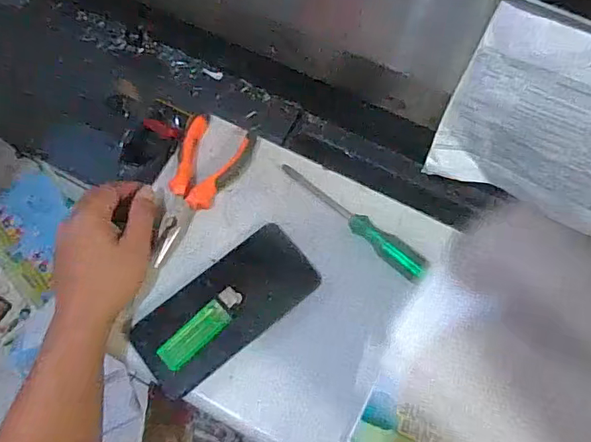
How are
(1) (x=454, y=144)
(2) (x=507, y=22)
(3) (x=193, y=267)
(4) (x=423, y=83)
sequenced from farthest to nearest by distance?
(4) (x=423, y=83) > (1) (x=454, y=144) > (3) (x=193, y=267) > (2) (x=507, y=22)

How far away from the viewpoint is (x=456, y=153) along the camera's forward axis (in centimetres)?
51.5

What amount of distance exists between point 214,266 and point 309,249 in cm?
8.7

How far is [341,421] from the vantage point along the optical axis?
1.332 ft

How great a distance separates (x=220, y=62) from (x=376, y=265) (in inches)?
15.27

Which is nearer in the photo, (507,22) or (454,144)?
(507,22)

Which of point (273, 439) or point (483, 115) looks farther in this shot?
point (483, 115)

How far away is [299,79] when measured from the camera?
2.144 feet

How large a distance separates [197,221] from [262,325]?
113 mm

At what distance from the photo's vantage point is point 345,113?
0.648m

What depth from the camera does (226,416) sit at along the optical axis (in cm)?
41.2

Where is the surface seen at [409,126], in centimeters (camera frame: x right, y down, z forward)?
(14.6, -12.1, 62.4)

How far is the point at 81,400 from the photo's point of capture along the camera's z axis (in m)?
0.367

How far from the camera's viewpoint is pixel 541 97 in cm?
42.1

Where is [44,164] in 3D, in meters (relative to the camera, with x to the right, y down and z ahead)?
(-0.625, -0.141, 1.210)

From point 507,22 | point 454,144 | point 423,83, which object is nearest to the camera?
point 507,22

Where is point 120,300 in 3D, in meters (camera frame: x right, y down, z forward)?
(-0.146, 0.066, 0.407)

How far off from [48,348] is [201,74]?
0.424 metres

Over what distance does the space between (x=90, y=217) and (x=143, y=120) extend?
0.300 metres

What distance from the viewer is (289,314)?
43.2 centimetres

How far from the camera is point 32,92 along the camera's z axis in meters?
1.215

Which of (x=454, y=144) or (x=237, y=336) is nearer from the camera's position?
(x=237, y=336)

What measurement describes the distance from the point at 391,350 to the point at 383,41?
0.388 m
